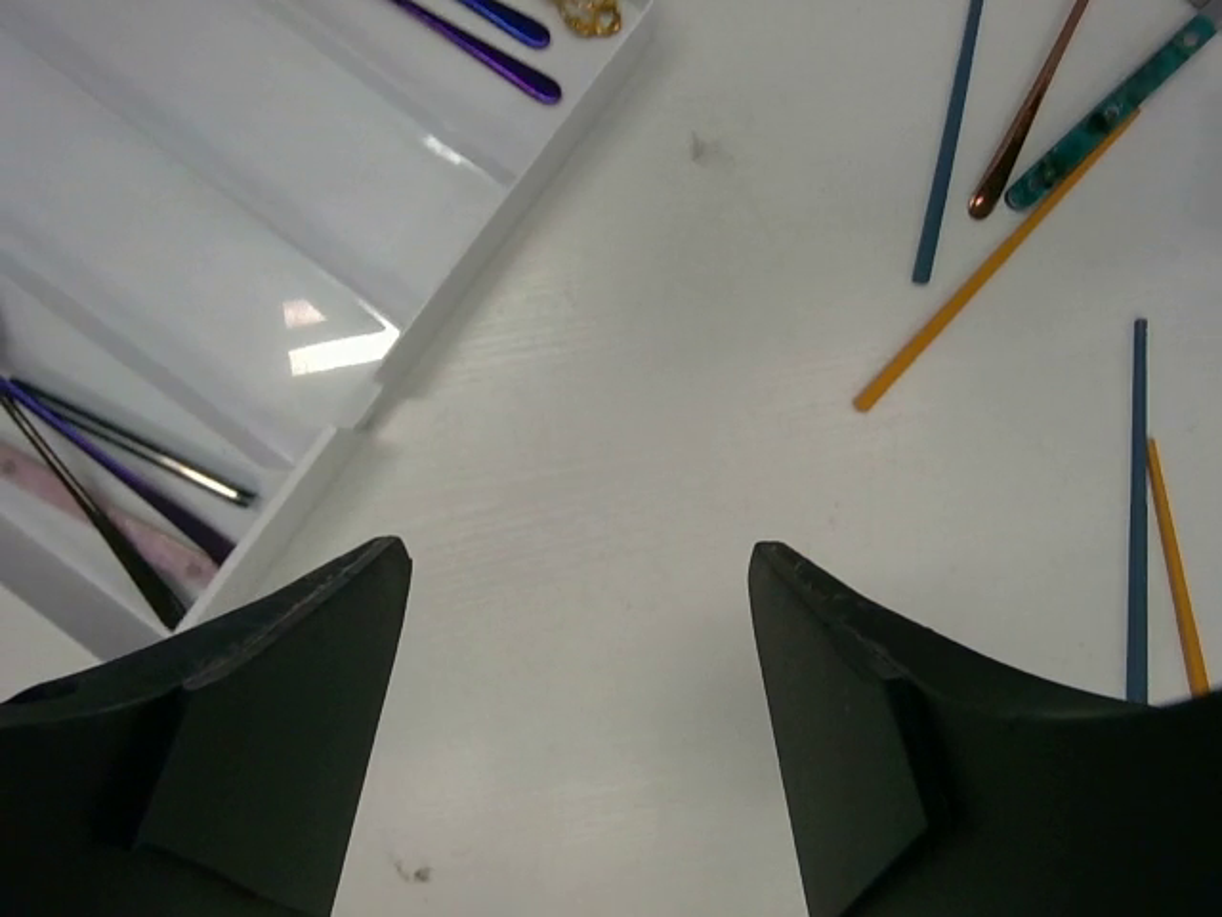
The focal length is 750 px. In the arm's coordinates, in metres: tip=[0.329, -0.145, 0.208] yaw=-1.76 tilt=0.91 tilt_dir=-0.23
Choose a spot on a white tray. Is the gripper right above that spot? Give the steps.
White tray: pixel (256, 195)
Where the gripper would land: (574, 519)
Error right in the image ≈ -0.142 m
Error up in the image ≈ 0.144 m
Image right, in the arm's axes = (cos(yaw), sin(yaw)) = (cos(-1.76), sin(-1.76)) = (-0.188, -0.982)
Image up, in the arm's axes = (-sin(yaw), cos(yaw)) = (0.982, -0.188)
Move = error right × image right + error up × image up = -0.142 × (-0.188, -0.982) + 0.144 × (0.982, -0.188) = (0.168, 0.112) m
Goal = tip + move = (0.329, -0.145) + (0.168, 0.112) = (0.497, -0.033) m
Length of the move = √(0.168² + 0.112²) = 0.202 m
Lined up (within 0.02 m)? 0.202 ≥ 0.02, so no
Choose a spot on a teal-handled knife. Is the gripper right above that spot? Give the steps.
Teal-handled knife: pixel (1159, 65)
Where the gripper would land: (574, 519)
Error right in the image ≈ 0.259 m
Error up in the image ≈ 0.200 m
Image right, in the arm's axes = (cos(yaw), sin(yaw)) = (cos(-1.76), sin(-1.76)) = (-0.188, -0.982)
Image up, in the arm's axes = (-sin(yaw), cos(yaw)) = (0.982, -0.188)
Move = error right × image right + error up × image up = 0.259 × (-0.188, -0.982) + 0.200 × (0.982, -0.188) = (0.148, -0.292) m
Goal = tip + move = (0.329, -0.145) + (0.148, -0.292) = (0.477, -0.437) m
Length of the move = √(0.148² + (-0.292)²) = 0.327 m
Lined up (within 0.02 m)? 0.327 ≥ 0.02, so no
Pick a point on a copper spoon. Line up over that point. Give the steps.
Copper spoon: pixel (990, 190)
Where the gripper would land: (574, 519)
Error right in the image ≈ 0.188 m
Error up in the image ≈ 0.148 m
Image right, in the arm's axes = (cos(yaw), sin(yaw)) = (cos(-1.76), sin(-1.76)) = (-0.188, -0.982)
Image up, in the arm's axes = (-sin(yaw), cos(yaw)) = (0.982, -0.188)
Move = error right × image right + error up × image up = 0.188 × (-0.188, -0.982) + 0.148 × (0.982, -0.188) = (0.110, -0.212) m
Goal = tip + move = (0.329, -0.145) + (0.110, -0.212) = (0.439, -0.357) m
Length of the move = √(0.110² + (-0.212)²) = 0.239 m
Already lined up (within 0.02 m)? 0.239 ≥ 0.02, so no
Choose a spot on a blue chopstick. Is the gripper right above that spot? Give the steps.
Blue chopstick: pixel (936, 209)
Where the gripper would land: (574, 519)
Error right in the image ≈ 0.163 m
Error up in the image ≈ 0.139 m
Image right, in the arm's axes = (cos(yaw), sin(yaw)) = (cos(-1.76), sin(-1.76)) = (-0.188, -0.982)
Image up, in the arm's axes = (-sin(yaw), cos(yaw)) = (0.982, -0.188)
Move = error right × image right + error up × image up = 0.163 × (-0.188, -0.982) + 0.139 × (0.982, -0.188) = (0.106, -0.186) m
Goal = tip + move = (0.329, -0.145) + (0.106, -0.186) = (0.435, -0.331) m
Length of the move = √(0.106² + (-0.186)²) = 0.214 m
Lined up (within 0.02 m)? 0.214 ≥ 0.02, so no
